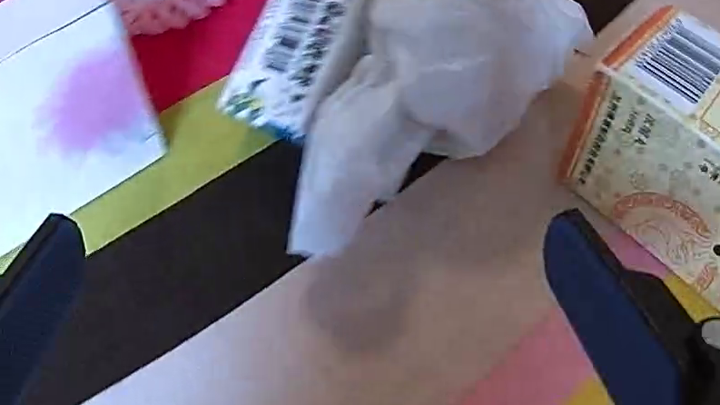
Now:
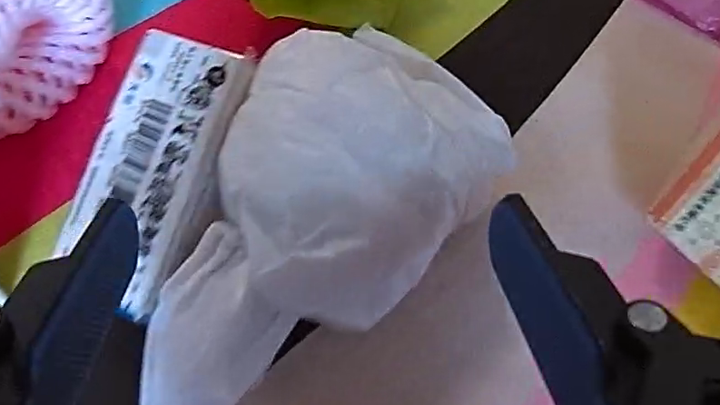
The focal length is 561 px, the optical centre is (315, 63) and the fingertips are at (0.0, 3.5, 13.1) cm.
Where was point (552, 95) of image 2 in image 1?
[621, 15]
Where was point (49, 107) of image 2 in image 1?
[202, 8]
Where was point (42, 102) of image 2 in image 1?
[197, 3]
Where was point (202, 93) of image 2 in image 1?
out of view
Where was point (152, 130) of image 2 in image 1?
out of view
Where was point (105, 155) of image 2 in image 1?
[274, 15]
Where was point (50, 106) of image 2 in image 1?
[203, 8]
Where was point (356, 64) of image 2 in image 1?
out of view
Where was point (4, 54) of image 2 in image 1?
out of view
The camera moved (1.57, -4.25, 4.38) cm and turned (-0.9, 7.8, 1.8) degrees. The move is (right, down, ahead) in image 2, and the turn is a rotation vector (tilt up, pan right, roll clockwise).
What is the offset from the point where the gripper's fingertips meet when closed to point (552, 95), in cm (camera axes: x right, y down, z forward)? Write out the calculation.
Match in image 1: (621, 15)
Lens distortion: too large to triangulate
Estimated depth ≈ 20.8 cm
Right of the camera ≈ 9.4 cm
Down from the camera ≈ 1.3 cm
From the fingertips = (right, down, depth) - fingertips = (9.4, 1.3, 20.8) - (0.0, 3.5, 13.1) = (9.4, -2.2, 7.7) cm
Between the fingers? no
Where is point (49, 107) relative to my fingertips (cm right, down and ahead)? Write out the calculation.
Match in image 1: (202, 8)
Lens distortion: noticeable, but triangulation still works here
Corrected for the turn = (202, 8) rotated by (0.9, -7.8, -1.8) degrees = (118, 2)
Shift in y = 2 - 107 = -105 px
Pixels from centre = 2 - 63 = -61 px
Depth = (focal length * move down - pixels from centre * move ahead) / shift = (561 * (-4.25) - (-61) * 4.38) / (-105) = (-2384.25 - (-267.18)) / (-105) = -2117.07 / (-105) = 20.2 cm
Right of the camera ≈ -10.5 cm
Down from the camera ≈ 1.7 cm
From the fingertips = (right, down, depth) - fingertips = (-10.5, 1.7, 20.2) - (0.0, 3.5, 13.1) = (-10.5, -1.8, 7.1) cm
Between the fingers? no
